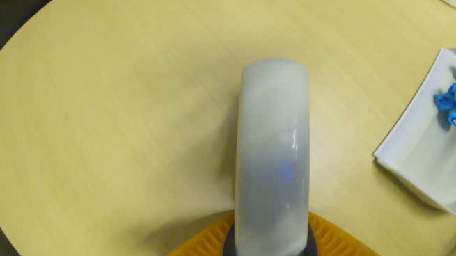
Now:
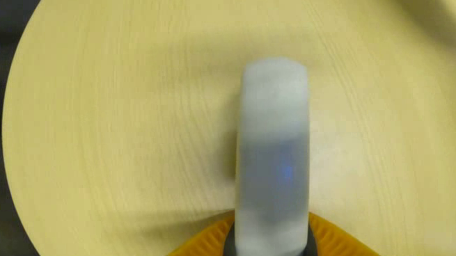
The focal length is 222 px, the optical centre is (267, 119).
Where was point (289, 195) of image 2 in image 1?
moved
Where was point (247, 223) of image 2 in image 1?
moved
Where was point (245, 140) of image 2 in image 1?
moved
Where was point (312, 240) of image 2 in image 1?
on the gripper
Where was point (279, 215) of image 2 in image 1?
moved
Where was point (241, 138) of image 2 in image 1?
moved
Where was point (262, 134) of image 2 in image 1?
moved
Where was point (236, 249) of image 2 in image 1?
on the gripper
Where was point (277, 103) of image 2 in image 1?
moved
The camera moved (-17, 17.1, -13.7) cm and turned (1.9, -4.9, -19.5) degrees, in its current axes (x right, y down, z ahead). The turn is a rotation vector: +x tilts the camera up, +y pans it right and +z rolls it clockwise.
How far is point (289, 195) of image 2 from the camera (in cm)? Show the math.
Match in image 1: it moved, so can't triangulate
Depth ≈ 10.1 cm
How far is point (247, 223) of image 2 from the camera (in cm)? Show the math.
Match in image 1: it moved, so can't triangulate
Depth ≈ 9.8 cm
